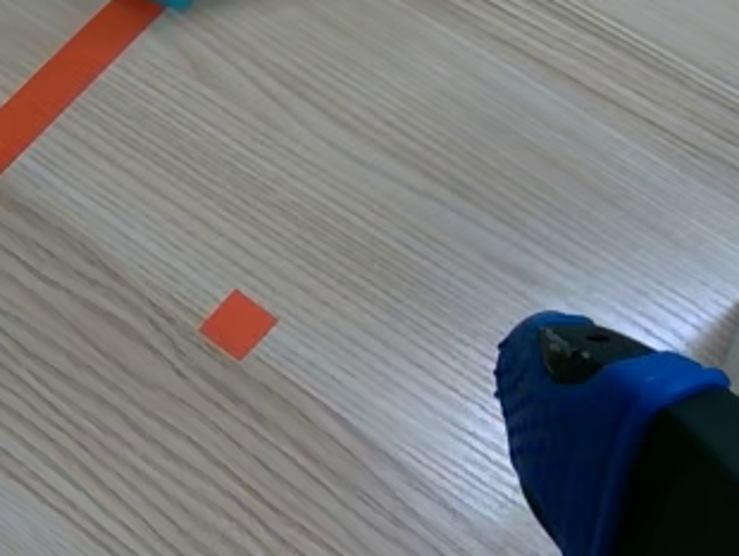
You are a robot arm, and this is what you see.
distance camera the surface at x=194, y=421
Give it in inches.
12.2 inches
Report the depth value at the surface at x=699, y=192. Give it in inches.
14.4 inches
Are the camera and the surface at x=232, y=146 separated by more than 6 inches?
yes
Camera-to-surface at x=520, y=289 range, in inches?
13.4 inches
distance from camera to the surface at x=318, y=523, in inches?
11.8 inches
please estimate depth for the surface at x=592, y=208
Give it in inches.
14.1 inches
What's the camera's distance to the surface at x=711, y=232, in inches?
14.1 inches
